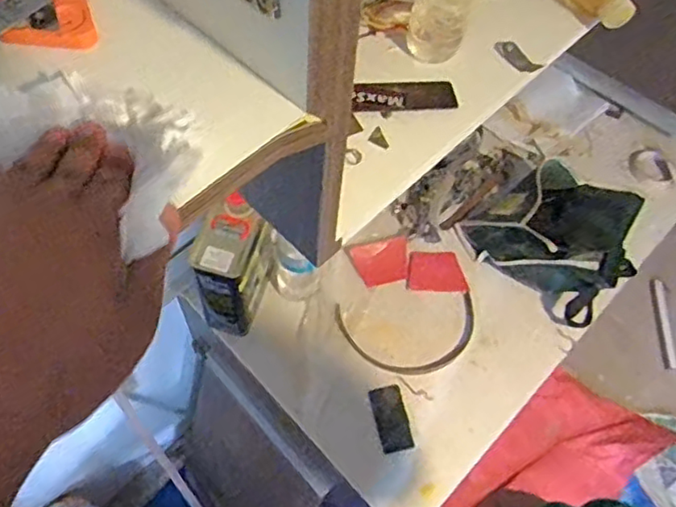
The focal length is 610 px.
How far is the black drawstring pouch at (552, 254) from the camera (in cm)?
113.3
